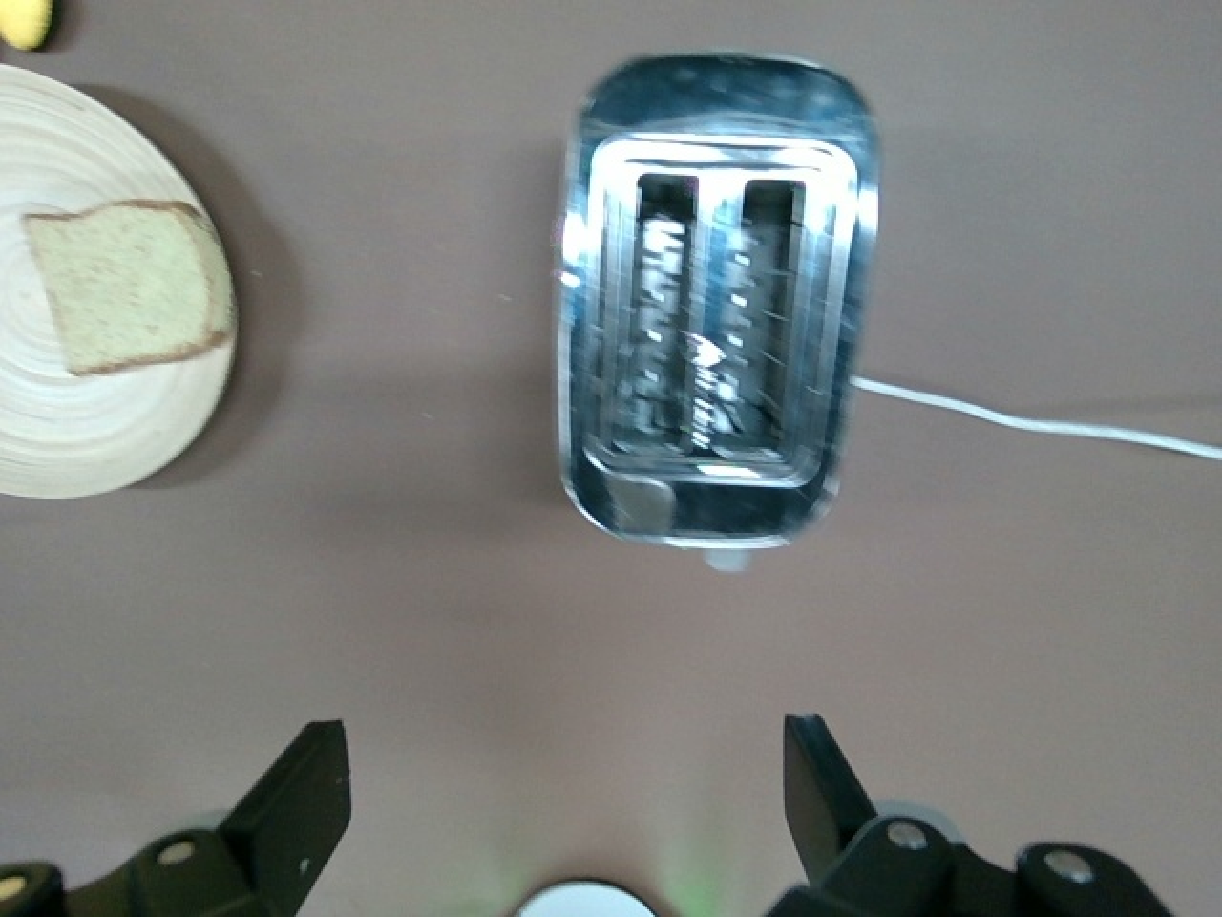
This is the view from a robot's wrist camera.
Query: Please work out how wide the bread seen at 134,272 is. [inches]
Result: 5.4 inches
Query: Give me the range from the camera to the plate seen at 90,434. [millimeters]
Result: 580 millimeters
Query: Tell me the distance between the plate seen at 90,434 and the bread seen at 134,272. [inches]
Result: 5.7 inches
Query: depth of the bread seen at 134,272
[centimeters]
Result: 52.5 centimeters
